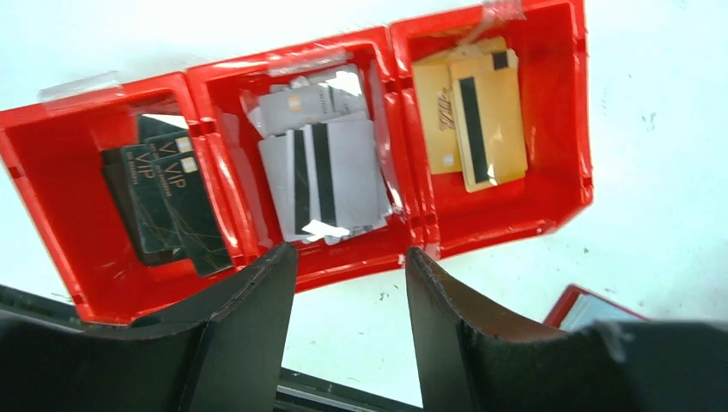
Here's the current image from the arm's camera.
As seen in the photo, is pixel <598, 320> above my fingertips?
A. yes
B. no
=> B
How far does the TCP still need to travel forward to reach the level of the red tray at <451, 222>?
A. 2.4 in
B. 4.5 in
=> B
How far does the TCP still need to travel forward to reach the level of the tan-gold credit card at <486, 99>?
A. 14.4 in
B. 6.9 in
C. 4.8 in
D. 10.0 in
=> B
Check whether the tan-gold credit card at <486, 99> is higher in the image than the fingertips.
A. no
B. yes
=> B
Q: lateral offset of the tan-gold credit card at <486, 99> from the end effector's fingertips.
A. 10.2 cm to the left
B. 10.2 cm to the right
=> B
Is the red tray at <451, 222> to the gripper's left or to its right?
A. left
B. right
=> B
